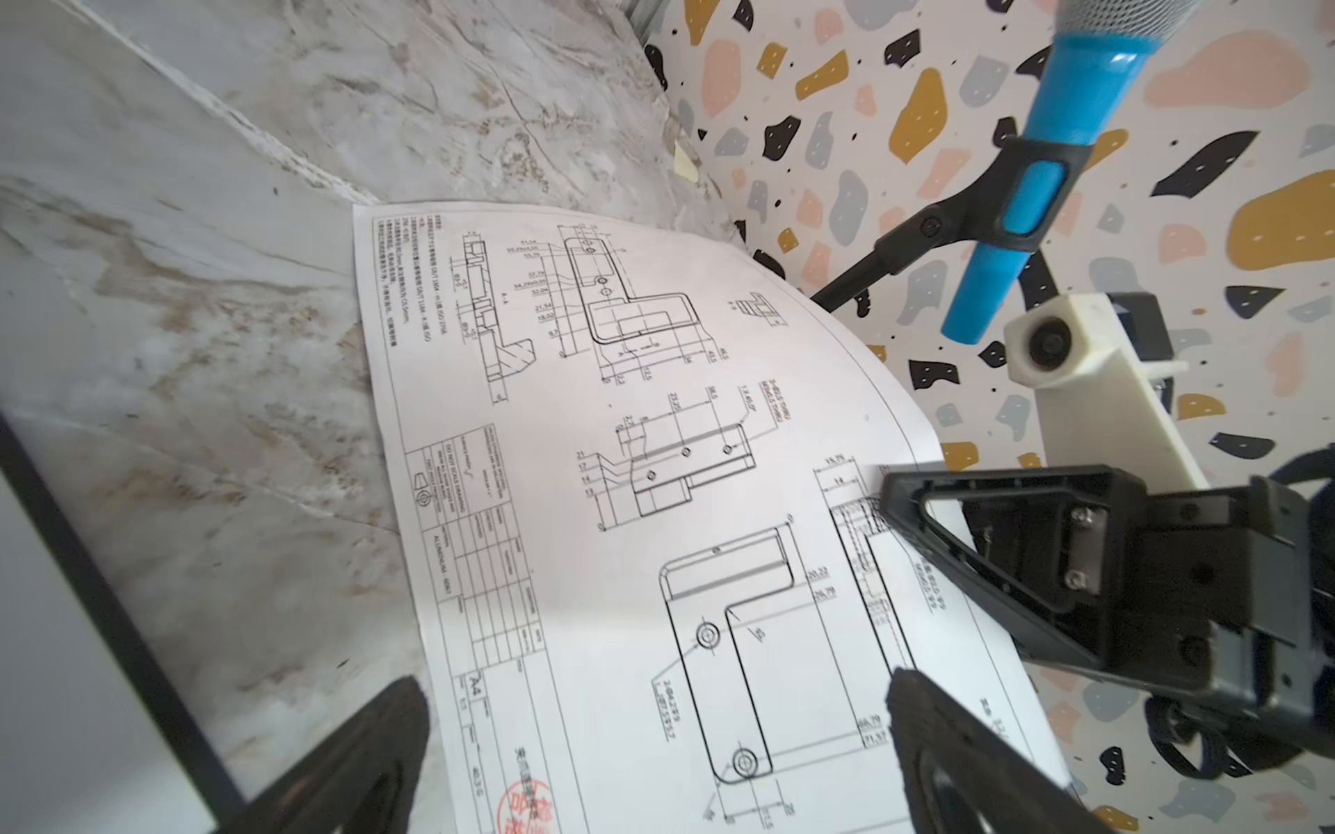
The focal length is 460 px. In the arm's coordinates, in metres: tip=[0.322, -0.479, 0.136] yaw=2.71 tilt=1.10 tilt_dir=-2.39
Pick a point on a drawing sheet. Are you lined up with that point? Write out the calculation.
Drawing sheet: pixel (642, 427)
Where the gripper would land, going straight down: (502, 713)
Error right in the image ≈ 0.025 m
Error up in the image ≈ 0.091 m
Image right, in the arm's axes = (cos(yaw), sin(yaw)) = (cos(2.71), sin(2.71)) = (-0.908, 0.418)
Image up, in the arm's axes = (-sin(yaw), cos(yaw)) = (-0.418, -0.908)
Move = error right × image right + error up × image up = 0.025 × (-0.908, 0.418) + 0.091 × (-0.418, -0.908) = (-0.061, -0.072) m
New position = tip + move = (0.322, -0.479) + (-0.061, -0.072) = (0.261, -0.551) m
Length of the move = √((-0.061)² + (-0.072)²) = 0.094 m
Lined up (within 0.02 m)? 0.094 ≥ 0.02, so no
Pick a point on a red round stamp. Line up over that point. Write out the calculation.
Red round stamp: pixel (530, 797)
Where the gripper would land, going straight down: (502, 713)
Error right in the image ≈ 0.012 m
Error up in the image ≈ -0.022 m
Image right, in the arm's axes = (cos(yaw), sin(yaw)) = (cos(2.71), sin(2.71)) = (-0.908, 0.418)
Image up, in the arm's axes = (-sin(yaw), cos(yaw)) = (-0.418, -0.908)
Move = error right × image right + error up × image up = 0.012 × (-0.908, 0.418) + (-0.022) × (-0.418, -0.908) = (-0.002, 0.025) m
New position = tip + move = (0.322, -0.479) + (-0.002, 0.025) = (0.320, -0.454) m
Length of the move = √((-0.002)² + 0.025²) = 0.025 m
Already lined up (within 0.02 m)? 0.025 ≥ 0.02, so no
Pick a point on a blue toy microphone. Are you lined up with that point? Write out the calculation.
Blue toy microphone: pixel (1110, 33)
Where the gripper would land, going straight down: (502, 713)
Error right in the image ≈ 0.138 m
Error up in the image ≈ 0.223 m
Image right, in the arm's axes = (cos(yaw), sin(yaw)) = (cos(2.71), sin(2.71)) = (-0.908, 0.418)
Image up, in the arm's axes = (-sin(yaw), cos(yaw)) = (-0.418, -0.908)
Move = error right × image right + error up × image up = 0.138 × (-0.908, 0.418) + 0.223 × (-0.418, -0.908) = (-0.219, -0.145) m
New position = tip + move = (0.322, -0.479) + (-0.219, -0.145) = (0.103, -0.624) m
Length of the move = √((-0.219)² + (-0.145)²) = 0.263 m
Lined up (within 0.02 m)? 0.263 ≥ 0.02, so no
